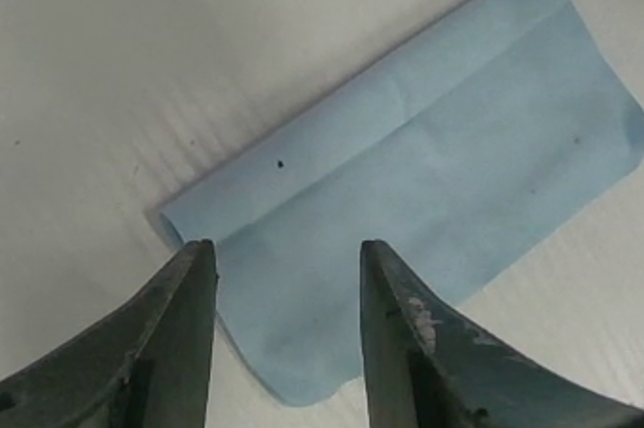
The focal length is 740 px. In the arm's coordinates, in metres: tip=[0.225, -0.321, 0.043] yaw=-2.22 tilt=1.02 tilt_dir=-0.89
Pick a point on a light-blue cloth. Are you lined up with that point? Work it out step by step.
Light-blue cloth: at (480, 135)
Where the gripper would land, going straight down: (238, 253)
Offset right in the picture ≈ 0.071 m
Offset up in the picture ≈ 0.031 m
Picture right, in the arm's axes = (cos(yaw), sin(yaw)) = (cos(-2.22), sin(-2.22)) = (-0.605, -0.797)
Picture up, in the arm's axes = (-sin(yaw), cos(yaw)) = (0.797, -0.605)
Move = offset right * picture right + offset up * picture up = 0.071 * (-0.605, -0.797) + 0.031 * (0.797, -0.605) = (-0.018, -0.075) m
Goal = tip + move = (0.225, -0.321) + (-0.018, -0.075) = (0.207, -0.396) m
Distance to move = sqrt((-0.018)^2 + (-0.075)^2) = 0.077 m
Lined up (within 0.02 m)? 0.077 >= 0.02, so no
